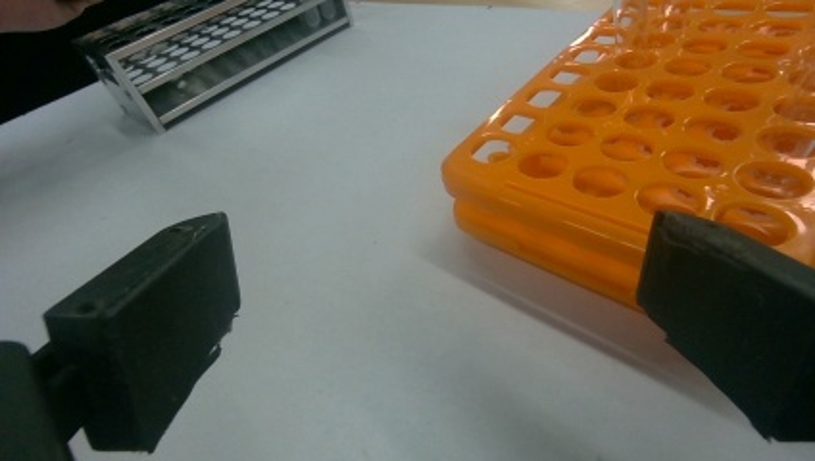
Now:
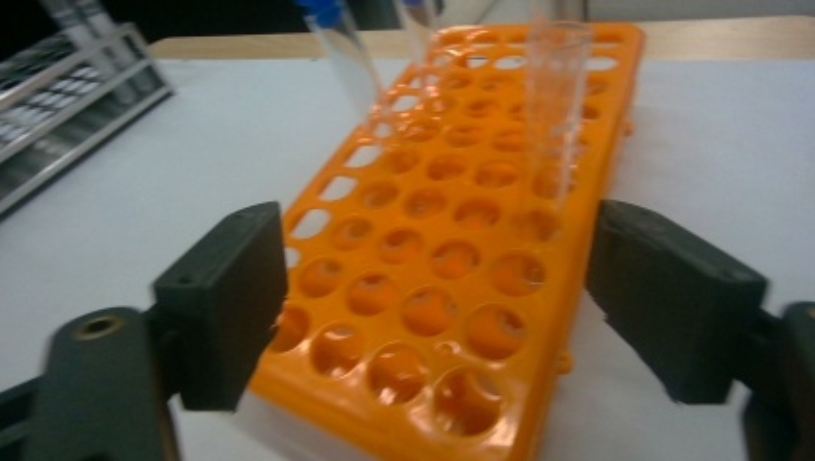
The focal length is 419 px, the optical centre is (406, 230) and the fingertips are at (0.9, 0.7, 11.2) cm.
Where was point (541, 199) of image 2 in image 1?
[808, 92]
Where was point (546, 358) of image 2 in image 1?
out of view
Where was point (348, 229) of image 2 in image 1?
[587, 105]
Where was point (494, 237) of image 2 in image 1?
[755, 117]
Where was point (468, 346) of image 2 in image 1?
[741, 188]
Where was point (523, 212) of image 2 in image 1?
[788, 100]
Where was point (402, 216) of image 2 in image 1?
[646, 98]
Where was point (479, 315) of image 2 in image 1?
[745, 171]
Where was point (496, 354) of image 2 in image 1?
[773, 196]
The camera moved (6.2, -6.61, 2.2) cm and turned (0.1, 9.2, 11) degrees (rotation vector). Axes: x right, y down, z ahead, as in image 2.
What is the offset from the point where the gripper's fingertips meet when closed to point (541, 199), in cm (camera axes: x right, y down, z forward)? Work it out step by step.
Same point in image 1: (808, 92)
Lens distortion: small
With the camera's turn undone = (808, 92) rotated by (-0.1, -9.2, -11) degrees = (667, 50)
Shift in y = 50 - 199 = -149 px
Pixels from centre = 50 - 230 = -180 px
Depth = (focal length * move down - pixels from centre * move ahead) / shift = (419 * (-6.61) - (-180) * 2.2) / (-149) = (-2769.59 - (-396)) / (-149) = -2373.59 / (-149) = 15.9 cm
Right of the camera = (x - centre x) * depth / focal length = (541 - 406) * 15.9 / 419 = 5.1 cm
Down from the camera = (y - centre y) * depth / focal length = (199 - 230) * 15.9 / 419 = -1.2 cm
Offset = (right, down, depth) - fingertips = (5.1, -1.2, 15.9) - (0.9, 0.7, 11.2) = (4.2, -1.9, 4.7) cm
Is that point where the fingertips would close? no
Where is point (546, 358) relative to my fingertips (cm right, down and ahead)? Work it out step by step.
Same point in image 1: out of view, so can't triangulate
Depth by eye: about 12.0 cm
Right of the camera = (x - centre x) * depth / focal length = (546 - 406) * 12.0 / 419 = 4.0 cm
Down from the camera = (y - centre y) * depth / focal length = (358 - 230) * 12.0 / 419 = 3.7 cm
Offset = (right, down, depth) - fingertips = (4.0, 3.7, 12.0) - (0.9, 0.7, 11.2) = (3.1, 3.0, 0.8) cm
Is that point where the fingertips would close? no
